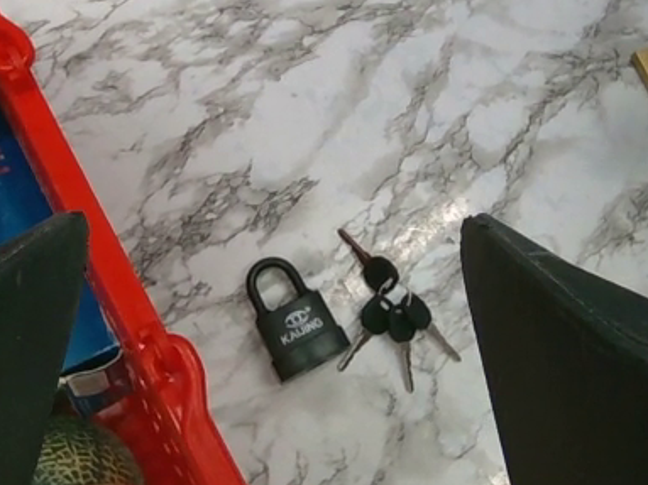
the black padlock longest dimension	0.090m
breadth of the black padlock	0.050m
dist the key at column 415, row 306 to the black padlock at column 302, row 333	0.093m
